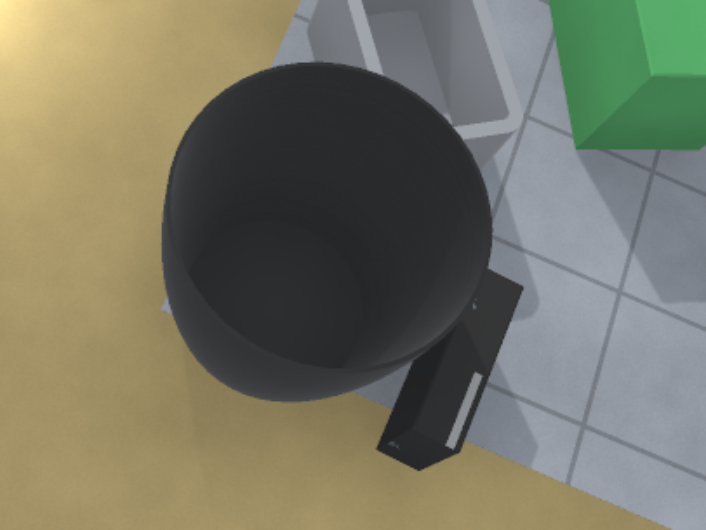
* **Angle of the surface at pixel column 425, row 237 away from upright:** 7°
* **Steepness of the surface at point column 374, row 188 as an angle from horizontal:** 82°
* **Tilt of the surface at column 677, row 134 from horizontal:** 90°
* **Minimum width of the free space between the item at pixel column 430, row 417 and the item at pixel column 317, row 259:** 1.2 cm
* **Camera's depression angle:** 66°
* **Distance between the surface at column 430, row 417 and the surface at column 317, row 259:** 8.4 cm
